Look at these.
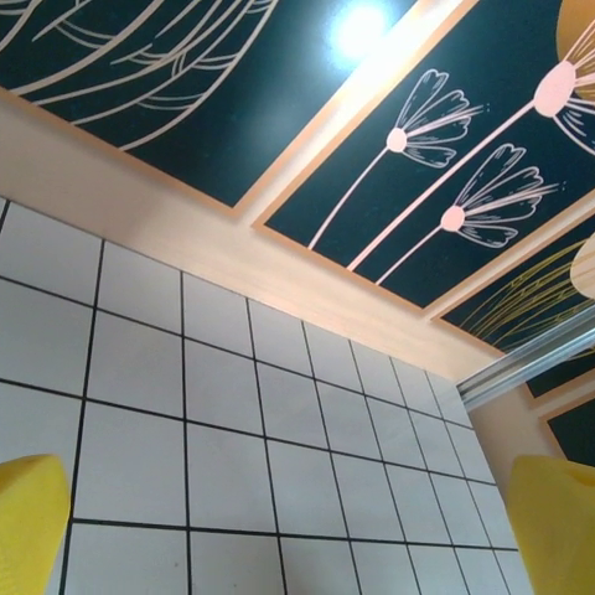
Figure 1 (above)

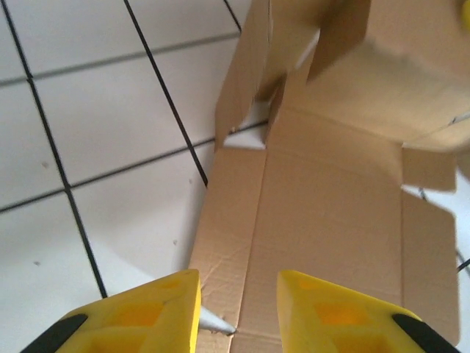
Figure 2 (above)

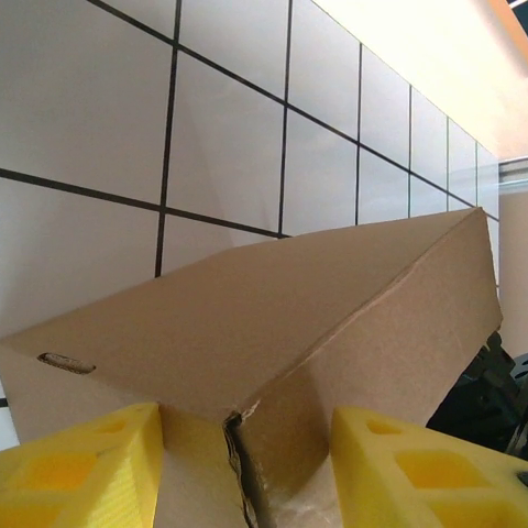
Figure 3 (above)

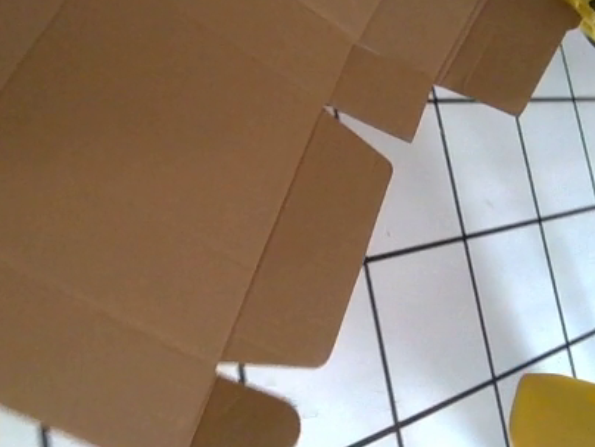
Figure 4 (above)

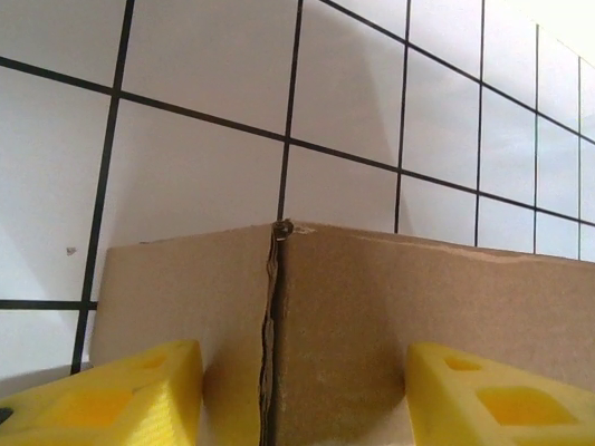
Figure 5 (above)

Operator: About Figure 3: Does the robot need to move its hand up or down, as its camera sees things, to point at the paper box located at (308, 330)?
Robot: up
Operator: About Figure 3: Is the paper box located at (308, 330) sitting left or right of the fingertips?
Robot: right
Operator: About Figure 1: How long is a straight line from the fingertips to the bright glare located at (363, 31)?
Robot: 420 millimetres
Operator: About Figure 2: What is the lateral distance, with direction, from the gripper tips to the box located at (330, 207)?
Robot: right by 85 millimetres
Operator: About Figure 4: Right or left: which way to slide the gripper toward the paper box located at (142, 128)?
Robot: left
